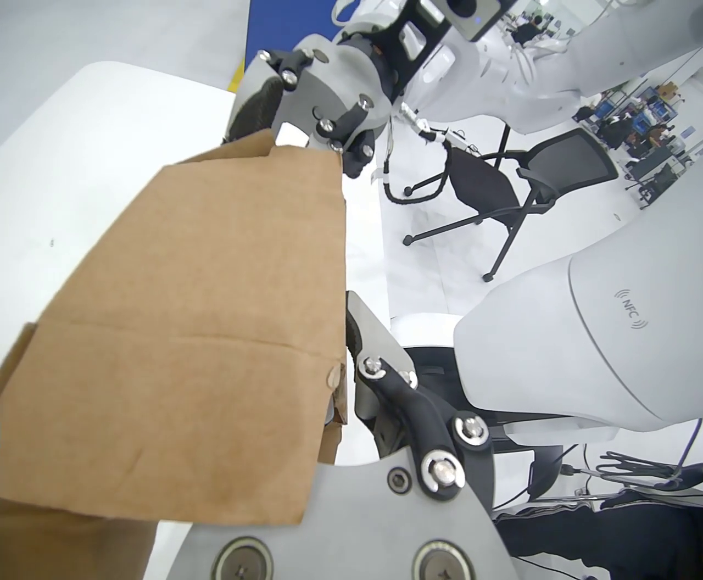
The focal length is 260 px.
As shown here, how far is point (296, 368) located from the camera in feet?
0.209

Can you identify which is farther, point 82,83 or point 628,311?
point 82,83

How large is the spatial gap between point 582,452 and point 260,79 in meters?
2.031

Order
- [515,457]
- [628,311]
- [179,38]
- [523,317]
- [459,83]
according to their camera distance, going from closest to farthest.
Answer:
1. [628,311]
2. [459,83]
3. [523,317]
4. [515,457]
5. [179,38]

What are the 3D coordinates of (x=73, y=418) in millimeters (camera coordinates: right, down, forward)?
(-54, 24, 48)

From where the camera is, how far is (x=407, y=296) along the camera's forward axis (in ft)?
4.483

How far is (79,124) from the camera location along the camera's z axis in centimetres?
37.1

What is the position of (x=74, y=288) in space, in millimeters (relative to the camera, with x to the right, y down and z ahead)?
(-67, -2, 62)

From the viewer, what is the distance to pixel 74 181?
0.332 m

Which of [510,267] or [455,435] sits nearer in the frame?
[455,435]

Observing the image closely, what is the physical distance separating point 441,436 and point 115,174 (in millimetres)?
503

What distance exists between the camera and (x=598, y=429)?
0.295 metres

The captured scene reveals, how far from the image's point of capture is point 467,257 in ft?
5.511

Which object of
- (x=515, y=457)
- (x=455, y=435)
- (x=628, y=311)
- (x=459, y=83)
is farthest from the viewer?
(x=515, y=457)

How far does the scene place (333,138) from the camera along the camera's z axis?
0.157m

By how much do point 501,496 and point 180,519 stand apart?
90.0 centimetres

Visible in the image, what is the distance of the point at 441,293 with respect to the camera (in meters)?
1.465

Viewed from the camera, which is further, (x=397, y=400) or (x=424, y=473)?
(x=397, y=400)

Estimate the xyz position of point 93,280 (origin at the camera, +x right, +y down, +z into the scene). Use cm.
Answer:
(-6.4, -0.4, 6.5)

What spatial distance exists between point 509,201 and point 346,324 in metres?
1.578

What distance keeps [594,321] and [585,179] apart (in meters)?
1.312

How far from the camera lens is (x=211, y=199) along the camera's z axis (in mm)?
94

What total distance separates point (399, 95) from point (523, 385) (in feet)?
1.097
